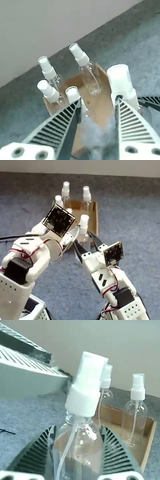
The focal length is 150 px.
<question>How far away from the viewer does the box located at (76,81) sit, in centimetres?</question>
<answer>Around 37.9 centimeters</answer>
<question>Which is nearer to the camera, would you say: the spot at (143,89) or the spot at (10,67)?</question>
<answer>The spot at (143,89)</answer>
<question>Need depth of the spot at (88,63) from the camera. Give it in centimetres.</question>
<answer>Around 29.7 centimeters</answer>
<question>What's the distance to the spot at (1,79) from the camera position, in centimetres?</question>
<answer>Around 46.4 centimeters</answer>
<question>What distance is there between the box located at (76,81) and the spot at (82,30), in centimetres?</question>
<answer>Around 20.5 centimeters</answer>
